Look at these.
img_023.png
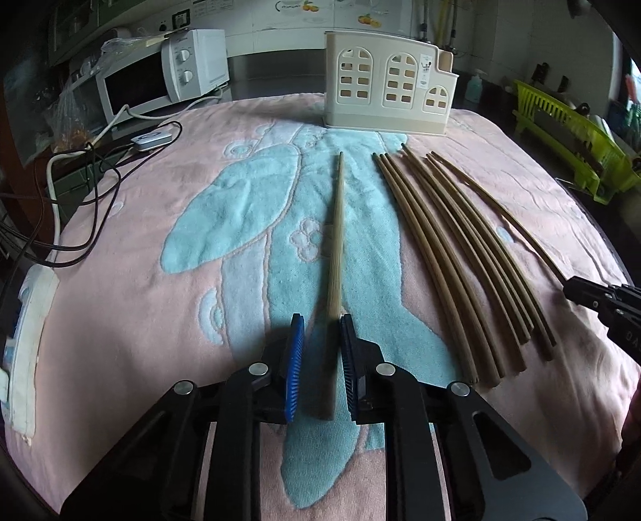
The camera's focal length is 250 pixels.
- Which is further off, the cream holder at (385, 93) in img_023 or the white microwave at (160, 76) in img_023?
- the white microwave
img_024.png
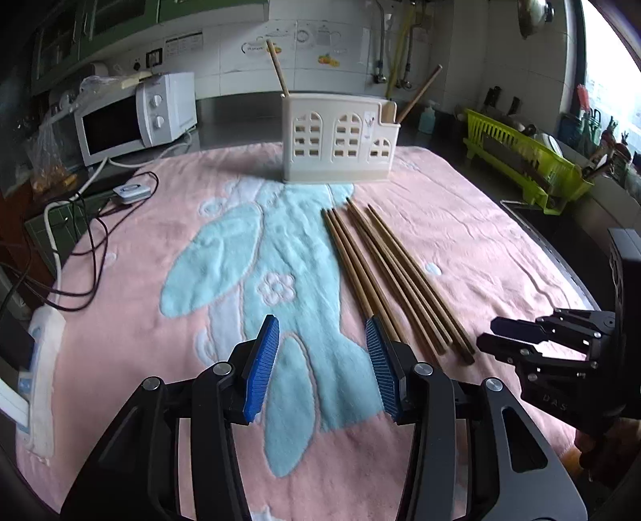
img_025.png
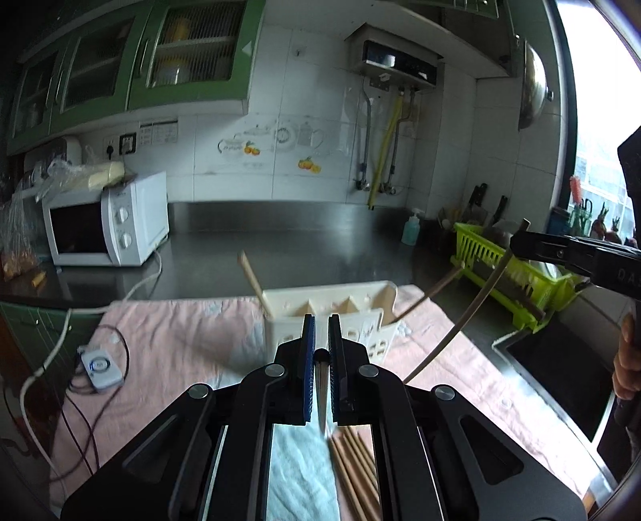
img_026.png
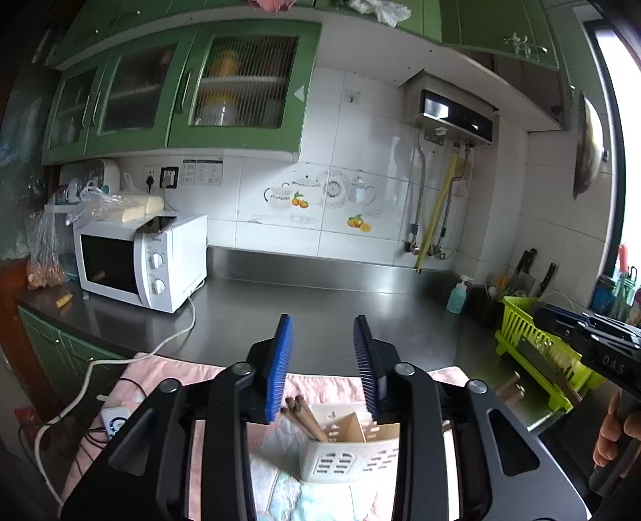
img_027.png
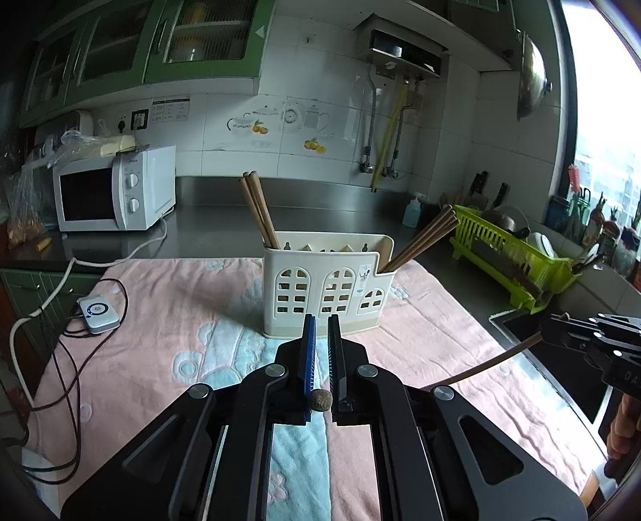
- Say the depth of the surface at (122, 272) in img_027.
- about 40.2 cm
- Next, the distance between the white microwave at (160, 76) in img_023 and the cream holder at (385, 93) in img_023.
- about 71.2 cm
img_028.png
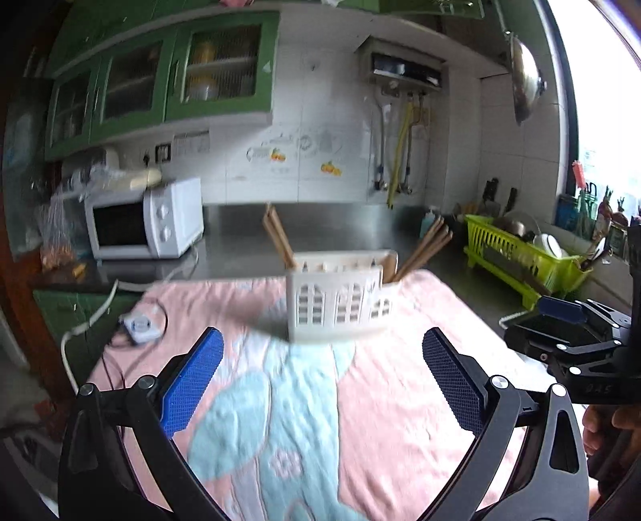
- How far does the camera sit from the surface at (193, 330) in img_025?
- about 40.7 cm
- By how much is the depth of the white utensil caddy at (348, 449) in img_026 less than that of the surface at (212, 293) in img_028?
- 32.3 cm
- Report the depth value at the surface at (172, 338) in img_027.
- about 30.0 cm
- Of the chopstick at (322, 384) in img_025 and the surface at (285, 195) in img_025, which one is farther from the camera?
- the surface at (285, 195) in img_025
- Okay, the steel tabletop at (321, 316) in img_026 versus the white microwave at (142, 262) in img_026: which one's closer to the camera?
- the white microwave
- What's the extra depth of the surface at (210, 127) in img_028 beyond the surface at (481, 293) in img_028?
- about 27.0 cm
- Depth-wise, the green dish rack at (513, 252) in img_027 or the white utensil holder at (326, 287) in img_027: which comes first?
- the white utensil holder
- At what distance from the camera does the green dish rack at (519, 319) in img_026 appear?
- about 56.4 cm
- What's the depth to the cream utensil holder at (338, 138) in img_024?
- about 34.8 cm
